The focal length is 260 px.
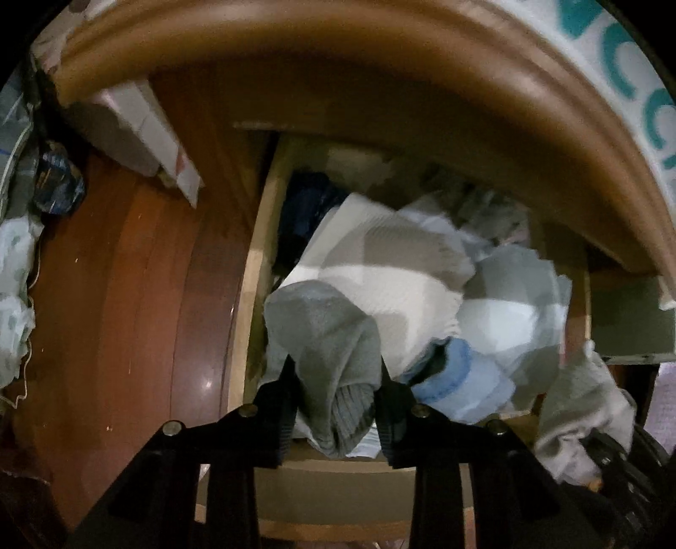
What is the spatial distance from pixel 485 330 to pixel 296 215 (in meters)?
0.17

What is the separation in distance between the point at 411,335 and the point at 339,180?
16.3 cm

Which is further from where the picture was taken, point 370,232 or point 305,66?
point 370,232

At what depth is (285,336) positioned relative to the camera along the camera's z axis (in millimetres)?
107

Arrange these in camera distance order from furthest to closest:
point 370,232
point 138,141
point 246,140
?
1. point 138,141
2. point 370,232
3. point 246,140

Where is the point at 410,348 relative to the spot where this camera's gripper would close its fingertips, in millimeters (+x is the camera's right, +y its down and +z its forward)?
(50, 4, 33)

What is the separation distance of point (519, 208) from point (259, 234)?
0.25 metres

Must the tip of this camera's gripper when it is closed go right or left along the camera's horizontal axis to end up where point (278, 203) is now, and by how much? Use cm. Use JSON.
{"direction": "left", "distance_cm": 4.0}

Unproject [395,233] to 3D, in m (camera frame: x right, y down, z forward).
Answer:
(0.041, -0.038, 0.168)

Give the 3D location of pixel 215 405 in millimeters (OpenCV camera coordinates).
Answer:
(-237, 231, 445)

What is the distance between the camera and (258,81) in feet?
0.24

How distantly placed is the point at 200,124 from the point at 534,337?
28.2cm

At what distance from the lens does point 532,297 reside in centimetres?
18.3

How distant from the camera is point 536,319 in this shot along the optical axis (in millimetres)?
179

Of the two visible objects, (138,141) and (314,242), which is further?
(138,141)

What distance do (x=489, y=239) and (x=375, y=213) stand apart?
0.14 m

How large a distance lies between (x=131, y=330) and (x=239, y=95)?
56.8 cm

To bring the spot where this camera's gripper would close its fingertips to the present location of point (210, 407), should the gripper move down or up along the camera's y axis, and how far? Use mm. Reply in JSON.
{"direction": "down", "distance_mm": 202}

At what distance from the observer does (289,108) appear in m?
0.09

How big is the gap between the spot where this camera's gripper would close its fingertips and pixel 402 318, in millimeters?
56

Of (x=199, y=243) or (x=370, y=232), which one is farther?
(x=199, y=243)

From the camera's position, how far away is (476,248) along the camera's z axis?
0.23m

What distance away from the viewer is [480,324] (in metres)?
0.19

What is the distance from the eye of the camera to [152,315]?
1.491 feet

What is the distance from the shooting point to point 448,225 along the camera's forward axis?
204 millimetres

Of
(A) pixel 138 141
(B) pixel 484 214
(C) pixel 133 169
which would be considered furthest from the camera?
(C) pixel 133 169

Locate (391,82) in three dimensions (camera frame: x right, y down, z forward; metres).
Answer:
(0.020, -0.074, 0.069)
